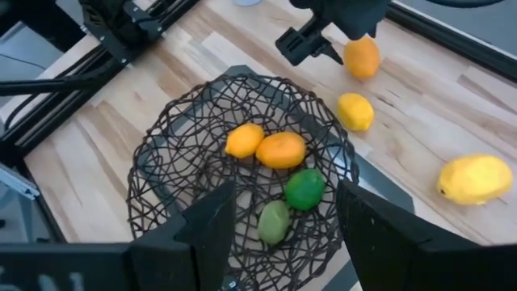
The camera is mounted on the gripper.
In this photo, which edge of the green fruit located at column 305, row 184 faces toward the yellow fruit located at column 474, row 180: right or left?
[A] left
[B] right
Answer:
B
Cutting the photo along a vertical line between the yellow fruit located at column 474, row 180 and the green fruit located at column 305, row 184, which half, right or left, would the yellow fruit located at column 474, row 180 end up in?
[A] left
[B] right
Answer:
B
